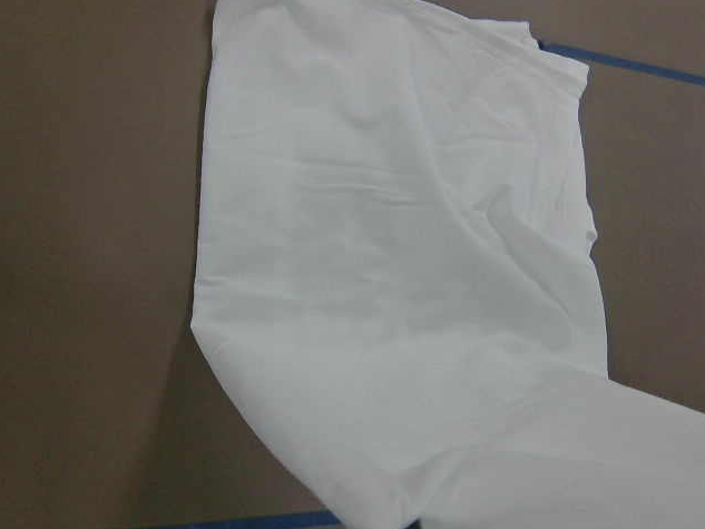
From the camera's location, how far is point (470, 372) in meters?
0.383

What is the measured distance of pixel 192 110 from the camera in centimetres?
37.4

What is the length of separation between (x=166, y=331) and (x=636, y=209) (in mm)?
432

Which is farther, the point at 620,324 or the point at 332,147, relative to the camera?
the point at 620,324

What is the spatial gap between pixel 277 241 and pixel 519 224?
0.210 m

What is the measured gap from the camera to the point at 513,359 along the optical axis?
408 millimetres

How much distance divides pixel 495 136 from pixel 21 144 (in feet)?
1.171

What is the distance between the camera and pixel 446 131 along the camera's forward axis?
43.2 cm

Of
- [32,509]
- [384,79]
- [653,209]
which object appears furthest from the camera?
[653,209]

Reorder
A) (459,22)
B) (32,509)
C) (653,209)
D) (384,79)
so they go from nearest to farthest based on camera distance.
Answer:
1. (32,509)
2. (384,79)
3. (459,22)
4. (653,209)

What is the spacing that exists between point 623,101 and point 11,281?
0.540 meters

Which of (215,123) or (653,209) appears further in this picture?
(653,209)

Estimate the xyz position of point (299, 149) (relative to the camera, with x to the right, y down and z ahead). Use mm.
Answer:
(-40, -86, 391)

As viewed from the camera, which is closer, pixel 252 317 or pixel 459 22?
pixel 252 317

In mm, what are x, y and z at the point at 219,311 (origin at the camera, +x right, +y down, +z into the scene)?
(-90, 32, 351)

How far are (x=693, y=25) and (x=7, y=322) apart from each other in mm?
690

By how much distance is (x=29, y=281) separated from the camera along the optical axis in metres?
0.329

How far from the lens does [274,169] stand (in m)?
0.383

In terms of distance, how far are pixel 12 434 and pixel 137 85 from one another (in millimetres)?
242

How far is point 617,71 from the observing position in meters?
0.509

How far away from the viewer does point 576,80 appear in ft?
1.580

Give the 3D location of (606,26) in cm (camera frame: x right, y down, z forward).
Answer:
(25.2, -23.7, 51.2)

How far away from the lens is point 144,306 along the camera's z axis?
34.8cm
